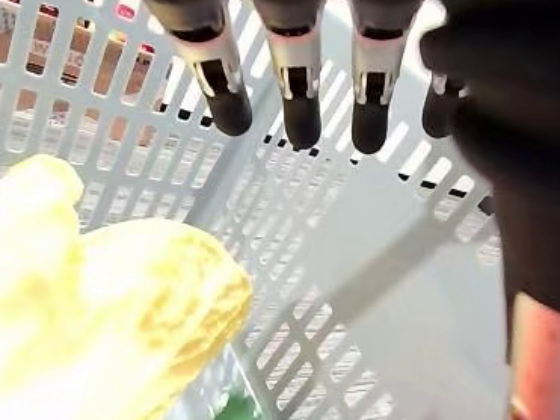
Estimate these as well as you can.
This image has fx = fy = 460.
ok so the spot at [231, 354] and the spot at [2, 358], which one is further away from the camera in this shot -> The spot at [231, 354], by depth.
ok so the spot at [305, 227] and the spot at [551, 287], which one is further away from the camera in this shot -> The spot at [305, 227], by depth.
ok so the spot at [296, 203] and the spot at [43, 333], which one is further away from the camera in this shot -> The spot at [296, 203], by depth.
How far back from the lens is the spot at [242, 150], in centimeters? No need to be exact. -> Approximately 32 centimetres.
